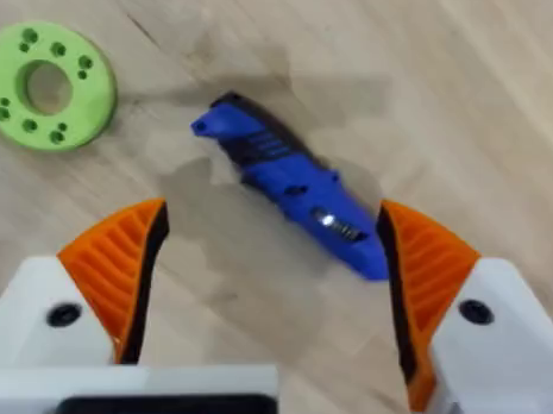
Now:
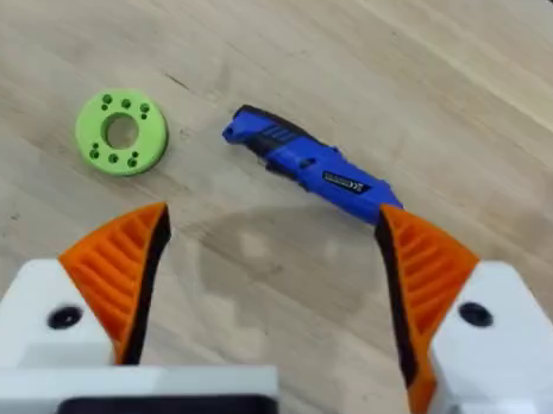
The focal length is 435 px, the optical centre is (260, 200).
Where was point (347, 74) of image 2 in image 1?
[375, 70]
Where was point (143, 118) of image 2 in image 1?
[81, 77]
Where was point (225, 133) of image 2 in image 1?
[195, 126]
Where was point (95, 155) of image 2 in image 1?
[4, 115]
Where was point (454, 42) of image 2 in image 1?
[517, 58]
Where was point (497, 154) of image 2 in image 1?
[519, 207]
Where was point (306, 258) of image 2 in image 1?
[266, 290]
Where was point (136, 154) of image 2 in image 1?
[64, 126]
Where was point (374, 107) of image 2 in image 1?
[395, 122]
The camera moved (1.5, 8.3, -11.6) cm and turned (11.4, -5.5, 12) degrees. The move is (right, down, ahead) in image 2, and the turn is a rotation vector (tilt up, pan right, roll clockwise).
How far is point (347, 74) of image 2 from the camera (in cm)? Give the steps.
Same point in image 1: (375, 70)
Lens distortion: small
Without the rotation = (375, 70) rotated by (-11.4, 5.5, -12) degrees = (394, 133)
Disparity in y = 133 - 74 = 59 px
Pixels from centre = 133 - 200 = -67 px
Depth = (focal length * move down - pixels from centre * move ahead) / disparity = (435 * 8.3 - (-67) * (-11.6)) / 59 = (3610.5 - 777.2) / 59 = 2833.3 / 59 = 48.0 cm
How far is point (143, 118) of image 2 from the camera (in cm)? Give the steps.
Same point in image 1: (81, 77)
Lens distortion: small
Without the rotation = (81, 77) rotated by (-11.4, 5.5, -12) degrees = (121, 201)
Disparity in y = 201 - 118 = 83 px
Pixels from centre = 201 - 200 = 1 px
Depth = (focal length * move down - pixels from centre * move ahead) / disparity = (435 * 8.3 - 1 * (-11.6)) / 83 = (3610.5 - (-11.6)) / 83 = 3622.1 / 83 = 43.6 cm
